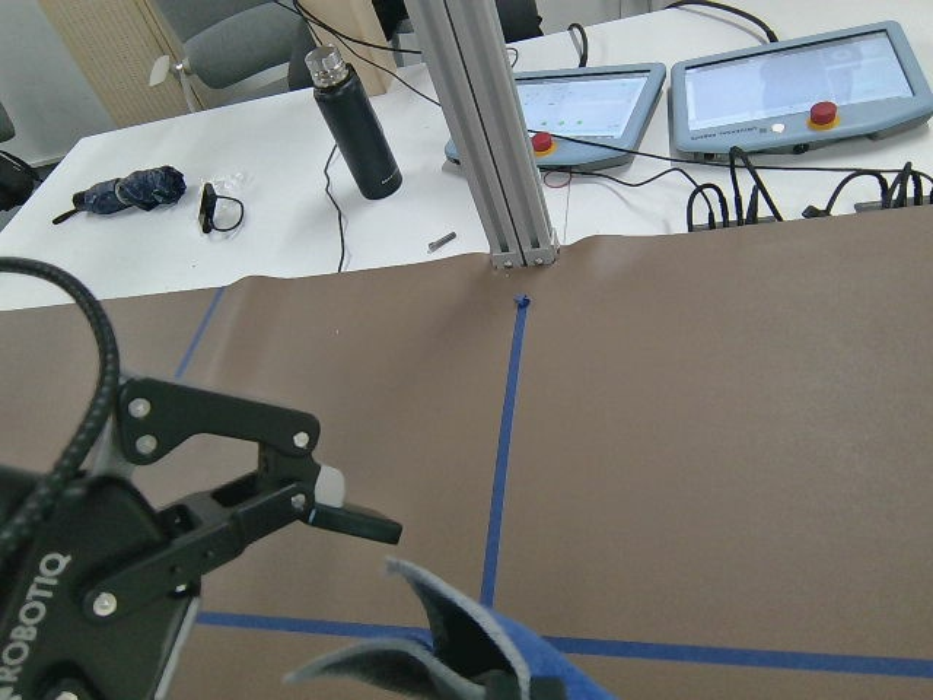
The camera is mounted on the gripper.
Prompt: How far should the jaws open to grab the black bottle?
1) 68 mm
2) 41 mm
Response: 1) 68 mm

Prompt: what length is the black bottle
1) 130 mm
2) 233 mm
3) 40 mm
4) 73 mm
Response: 2) 233 mm

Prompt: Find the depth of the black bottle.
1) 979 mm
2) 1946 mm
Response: 1) 979 mm

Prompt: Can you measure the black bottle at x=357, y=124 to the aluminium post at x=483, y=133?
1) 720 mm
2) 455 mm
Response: 2) 455 mm

